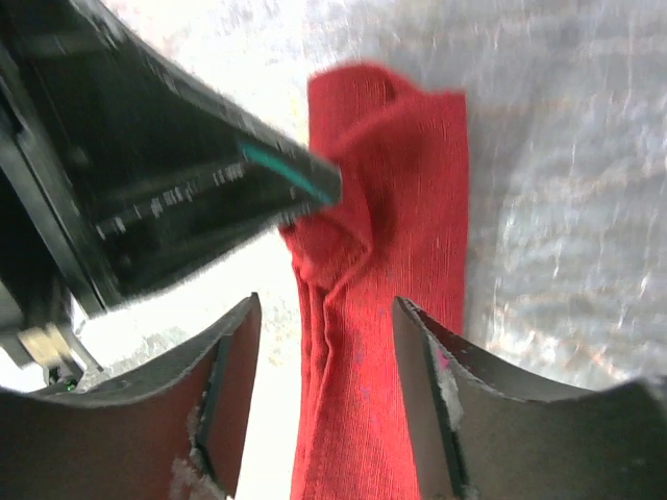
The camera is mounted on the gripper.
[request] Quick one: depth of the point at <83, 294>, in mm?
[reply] approx. 98 mm
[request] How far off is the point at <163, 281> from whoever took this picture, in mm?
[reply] approx. 113 mm
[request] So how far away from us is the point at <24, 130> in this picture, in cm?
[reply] approx. 7.8 cm
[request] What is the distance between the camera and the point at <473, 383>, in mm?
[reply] approx. 73 mm
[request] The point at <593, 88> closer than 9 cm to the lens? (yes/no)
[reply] no
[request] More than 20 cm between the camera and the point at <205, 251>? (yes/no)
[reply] no
